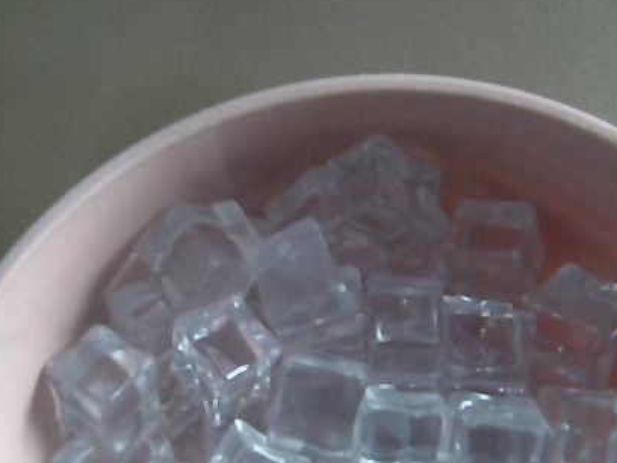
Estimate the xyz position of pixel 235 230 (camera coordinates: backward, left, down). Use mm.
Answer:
(-182, 19, 0)

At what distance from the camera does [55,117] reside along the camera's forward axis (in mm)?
244

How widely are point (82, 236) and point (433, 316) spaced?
90 mm

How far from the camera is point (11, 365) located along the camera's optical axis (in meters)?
0.163

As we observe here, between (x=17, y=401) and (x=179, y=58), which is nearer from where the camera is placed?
(x=17, y=401)

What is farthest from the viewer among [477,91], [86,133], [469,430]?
[86,133]

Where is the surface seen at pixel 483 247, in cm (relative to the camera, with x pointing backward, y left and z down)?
(-18.6, -4.7, 0.4)

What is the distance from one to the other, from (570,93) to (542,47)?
0.060ft

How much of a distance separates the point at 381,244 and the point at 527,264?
4.0 cm

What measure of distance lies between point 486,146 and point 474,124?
11 mm

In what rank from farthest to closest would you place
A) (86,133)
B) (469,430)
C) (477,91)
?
(86,133) > (469,430) > (477,91)

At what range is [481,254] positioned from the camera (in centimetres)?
18.6

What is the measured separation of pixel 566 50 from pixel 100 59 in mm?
160

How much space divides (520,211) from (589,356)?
4.2 cm

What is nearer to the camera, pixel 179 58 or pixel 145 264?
pixel 145 264

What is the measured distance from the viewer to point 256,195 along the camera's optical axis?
0.190m

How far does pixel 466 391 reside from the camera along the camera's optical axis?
0.179 meters

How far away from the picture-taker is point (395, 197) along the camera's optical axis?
6.97 inches

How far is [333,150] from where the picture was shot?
0.569 ft

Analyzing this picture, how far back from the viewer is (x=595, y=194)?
0.536 feet

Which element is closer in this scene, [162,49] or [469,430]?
[469,430]

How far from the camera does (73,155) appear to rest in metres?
0.244

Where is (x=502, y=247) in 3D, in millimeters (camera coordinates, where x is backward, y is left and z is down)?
(-186, -52, 4)
